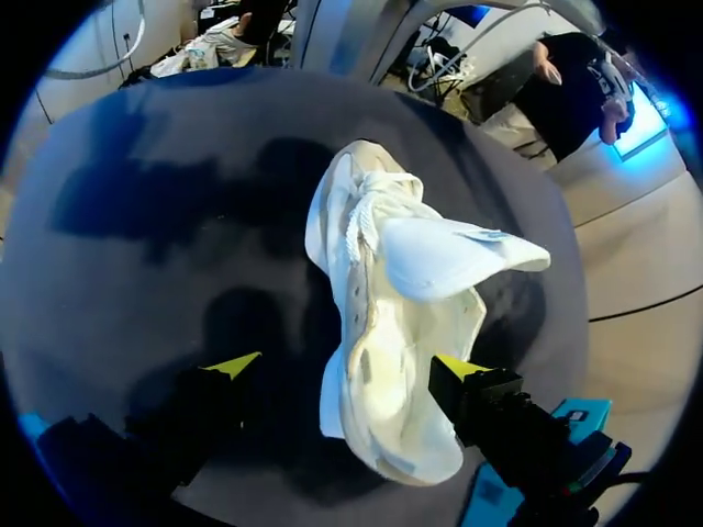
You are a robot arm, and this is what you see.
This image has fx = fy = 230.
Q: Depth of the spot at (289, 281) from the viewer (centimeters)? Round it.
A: Looks like 20 cm.
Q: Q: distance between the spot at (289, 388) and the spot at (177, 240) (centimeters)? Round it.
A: I get 17 cm.
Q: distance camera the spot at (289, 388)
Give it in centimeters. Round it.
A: About 18 cm.
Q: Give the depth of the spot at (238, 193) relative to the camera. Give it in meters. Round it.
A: Depth: 0.21 m.
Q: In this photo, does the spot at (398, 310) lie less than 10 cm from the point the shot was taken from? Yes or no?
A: No
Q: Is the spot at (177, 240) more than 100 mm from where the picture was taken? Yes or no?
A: Yes
